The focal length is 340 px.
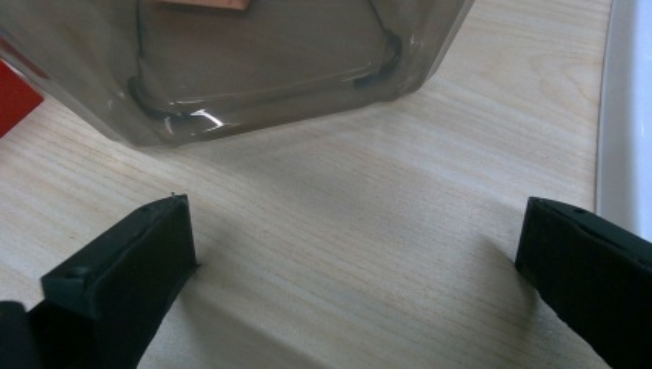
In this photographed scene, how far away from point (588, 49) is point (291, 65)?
123 millimetres

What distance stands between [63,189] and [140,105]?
1.45 inches

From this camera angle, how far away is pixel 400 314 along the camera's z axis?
91 millimetres

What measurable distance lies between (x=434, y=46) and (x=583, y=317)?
0.107 m

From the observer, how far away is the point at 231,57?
5.23 inches

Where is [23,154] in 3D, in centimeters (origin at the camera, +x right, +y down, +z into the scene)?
(-10.4, -1.0, 11.4)

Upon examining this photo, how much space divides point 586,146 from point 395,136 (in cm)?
6.7

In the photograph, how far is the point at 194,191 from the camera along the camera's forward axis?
108 millimetres

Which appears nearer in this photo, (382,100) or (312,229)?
(312,229)

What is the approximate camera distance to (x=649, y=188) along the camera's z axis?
101 millimetres

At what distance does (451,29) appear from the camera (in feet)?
0.460

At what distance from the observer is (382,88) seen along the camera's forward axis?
0.125 m

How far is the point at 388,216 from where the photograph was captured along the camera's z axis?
0.341 ft

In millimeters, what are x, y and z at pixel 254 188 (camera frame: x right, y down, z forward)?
(-23, 1, 108)

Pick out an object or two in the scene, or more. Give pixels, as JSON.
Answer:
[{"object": "clear container", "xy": [254, 69]}]

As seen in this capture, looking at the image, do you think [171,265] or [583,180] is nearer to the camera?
[171,265]

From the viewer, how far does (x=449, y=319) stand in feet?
0.296

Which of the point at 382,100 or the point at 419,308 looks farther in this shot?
the point at 382,100
